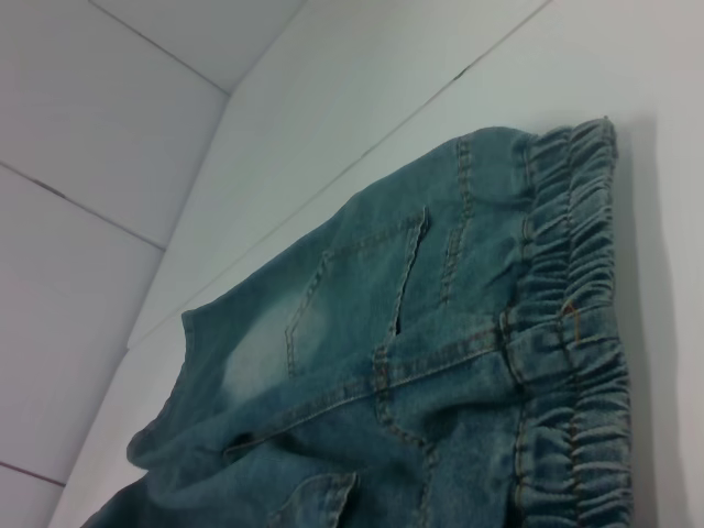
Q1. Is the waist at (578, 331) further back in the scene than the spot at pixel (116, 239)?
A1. No

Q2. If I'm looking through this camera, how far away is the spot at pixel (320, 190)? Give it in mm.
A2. 609 mm

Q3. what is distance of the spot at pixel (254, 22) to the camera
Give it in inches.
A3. 43.5 in

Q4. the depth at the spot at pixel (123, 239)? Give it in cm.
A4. 105.3 cm

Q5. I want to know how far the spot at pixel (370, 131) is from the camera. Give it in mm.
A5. 575 mm

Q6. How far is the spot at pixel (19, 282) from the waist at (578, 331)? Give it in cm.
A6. 89.1 cm

